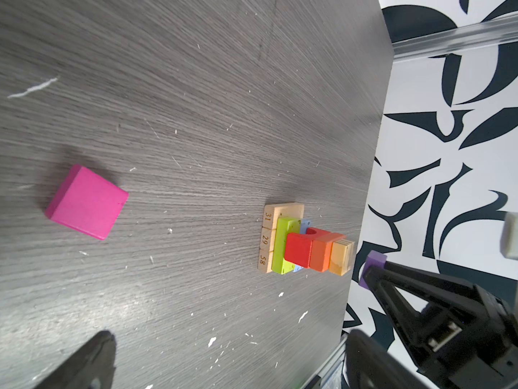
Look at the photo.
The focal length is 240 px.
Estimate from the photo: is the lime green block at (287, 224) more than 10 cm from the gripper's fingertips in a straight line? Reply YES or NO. YES
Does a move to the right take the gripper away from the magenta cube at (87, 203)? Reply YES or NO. YES
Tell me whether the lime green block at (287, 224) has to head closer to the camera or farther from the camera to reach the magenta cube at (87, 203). closer
